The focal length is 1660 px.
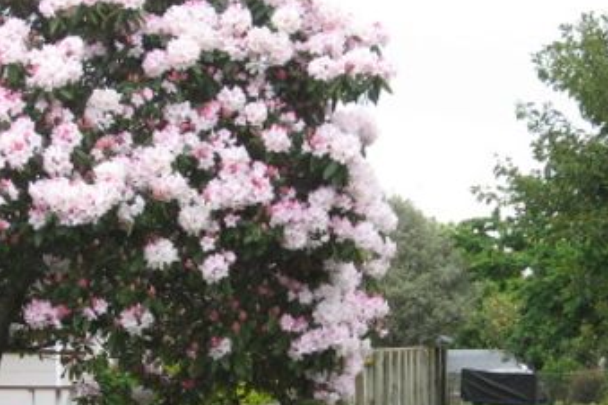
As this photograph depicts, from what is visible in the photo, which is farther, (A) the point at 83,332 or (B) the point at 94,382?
(B) the point at 94,382

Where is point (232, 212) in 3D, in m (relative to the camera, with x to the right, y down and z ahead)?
(-0.44, 0.06, 10.25)

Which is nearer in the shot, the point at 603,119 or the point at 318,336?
the point at 318,336

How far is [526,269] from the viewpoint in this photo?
4001cm

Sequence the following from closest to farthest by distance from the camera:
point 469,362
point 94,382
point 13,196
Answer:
point 13,196 < point 94,382 < point 469,362

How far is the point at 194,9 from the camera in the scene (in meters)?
10.4

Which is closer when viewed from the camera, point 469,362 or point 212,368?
point 212,368

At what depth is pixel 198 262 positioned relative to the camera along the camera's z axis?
33.4 feet

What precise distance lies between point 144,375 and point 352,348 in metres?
1.65

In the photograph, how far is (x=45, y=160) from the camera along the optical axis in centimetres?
947

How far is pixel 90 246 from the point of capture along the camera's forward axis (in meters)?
10.1

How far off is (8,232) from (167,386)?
9.08ft

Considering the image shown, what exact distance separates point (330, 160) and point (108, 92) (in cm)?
150

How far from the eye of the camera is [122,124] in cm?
1010

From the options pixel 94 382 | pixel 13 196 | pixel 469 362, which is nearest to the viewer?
pixel 13 196

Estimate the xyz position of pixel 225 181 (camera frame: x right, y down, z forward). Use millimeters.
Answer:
(-473, -123, 10030)

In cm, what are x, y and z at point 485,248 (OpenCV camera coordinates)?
(487, 122, 4433)

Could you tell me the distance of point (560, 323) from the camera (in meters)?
33.2

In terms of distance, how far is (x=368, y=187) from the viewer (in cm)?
1083

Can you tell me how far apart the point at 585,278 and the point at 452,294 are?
29.9 m

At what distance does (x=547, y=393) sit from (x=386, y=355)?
17.3 meters

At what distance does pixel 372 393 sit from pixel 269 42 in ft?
54.2

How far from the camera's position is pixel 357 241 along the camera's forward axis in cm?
1070
